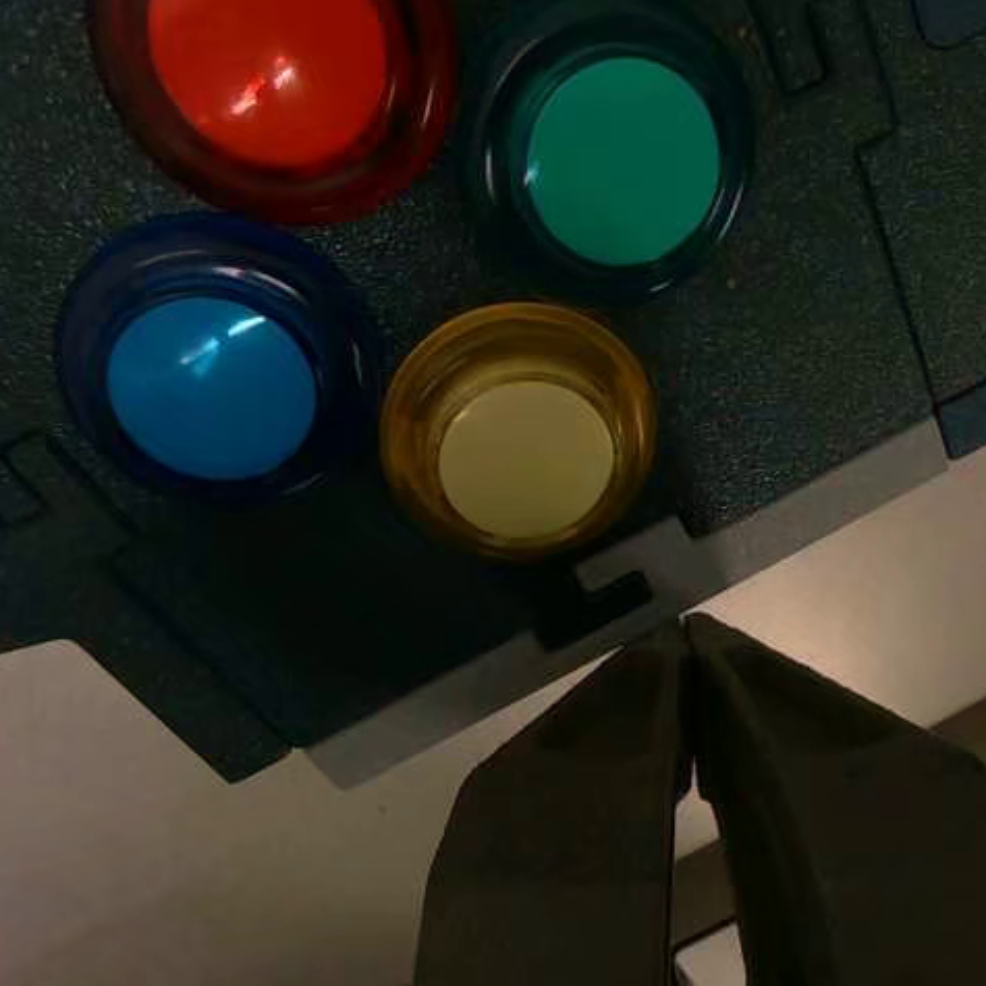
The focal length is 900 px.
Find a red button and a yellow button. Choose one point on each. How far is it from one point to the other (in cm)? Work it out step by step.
Red button: at (270, 69), depth ≈ 8.0 cm
Yellow button: at (526, 453), depth ≈ 10.2 cm
Gap across the image ≈ 3.9 cm
Depth gap = 10.2 − 8.0 = 2.2 cm
Total distance = √(gap across the image² + depth gap²) = √(3.9² + 2.2²) = 4.5 cm
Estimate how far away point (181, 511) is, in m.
0.104
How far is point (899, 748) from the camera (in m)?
0.089
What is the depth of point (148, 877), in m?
0.239
